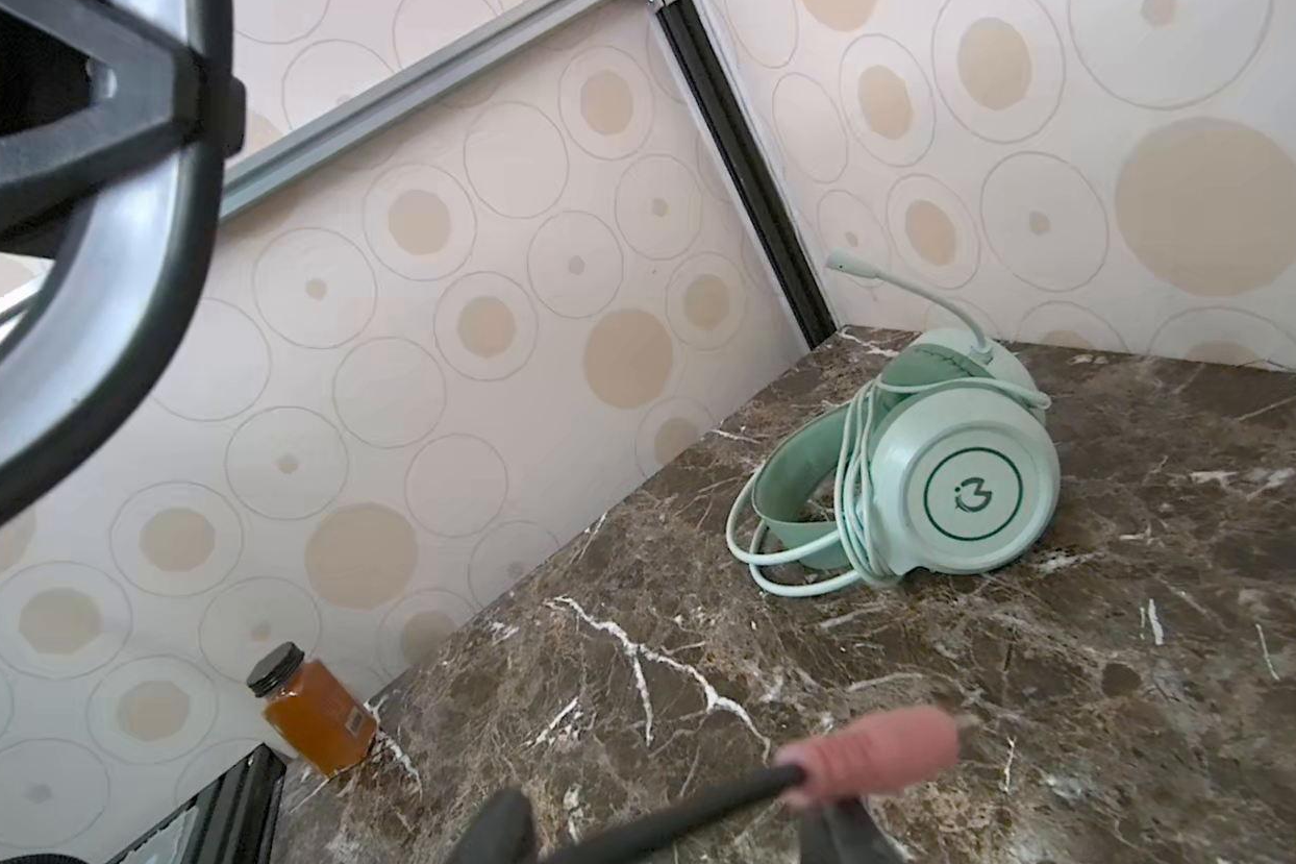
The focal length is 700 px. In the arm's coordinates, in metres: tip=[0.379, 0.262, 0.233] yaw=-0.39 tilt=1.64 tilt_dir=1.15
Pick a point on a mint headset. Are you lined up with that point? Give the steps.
Mint headset: at (938, 459)
Going straight down, the gripper lands at: (672, 827)
Error right in the picture ≈ 0.093 m
Error up in the picture ≈ 0.268 m
Picture right, in the arm's axes = (cos(yaw), sin(yaw)) = (cos(-0.39), sin(-0.39)) = (0.925, -0.380)
Picture up, in the arm's axes = (-sin(yaw), cos(yaw)) = (0.380, 0.925)
Move = error right · picture right + error up · picture up = 0.093 · (0.925, -0.380) + 0.268 · (0.380, 0.925) = (0.188, 0.213) m
Goal = tip + move = (0.379, 0.262) + (0.188, 0.213) = (0.567, 0.475) m
Distance to move = √(0.188² + 0.213²) = 0.284 m
Lined up (within 0.02 m)? 0.284 ≥ 0.02, so no
